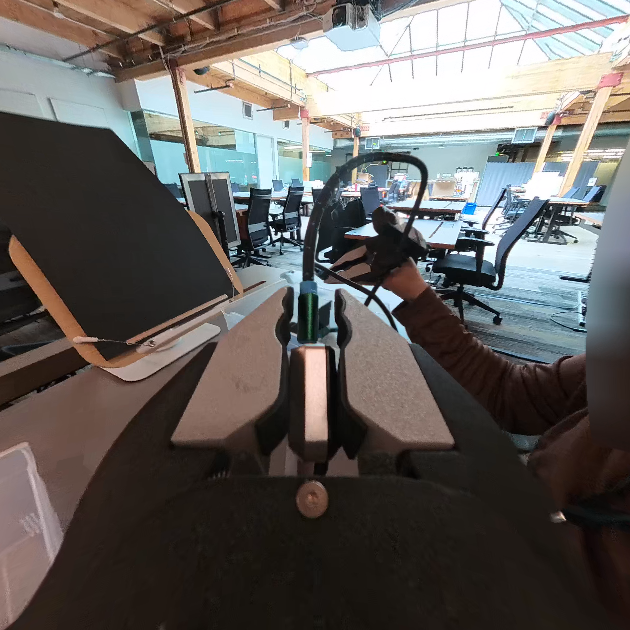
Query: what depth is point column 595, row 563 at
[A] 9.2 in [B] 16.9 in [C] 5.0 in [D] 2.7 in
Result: [A] 9.2 in
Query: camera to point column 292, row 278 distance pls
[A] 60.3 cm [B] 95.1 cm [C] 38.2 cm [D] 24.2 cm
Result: [B] 95.1 cm
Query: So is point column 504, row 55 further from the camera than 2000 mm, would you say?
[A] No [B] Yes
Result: [B] Yes
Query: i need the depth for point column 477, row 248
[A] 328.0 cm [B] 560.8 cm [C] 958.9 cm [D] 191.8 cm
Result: [D] 191.8 cm
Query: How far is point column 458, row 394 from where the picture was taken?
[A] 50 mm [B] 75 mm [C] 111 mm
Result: [B] 75 mm
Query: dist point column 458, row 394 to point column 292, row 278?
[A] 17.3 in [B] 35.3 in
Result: [B] 35.3 in
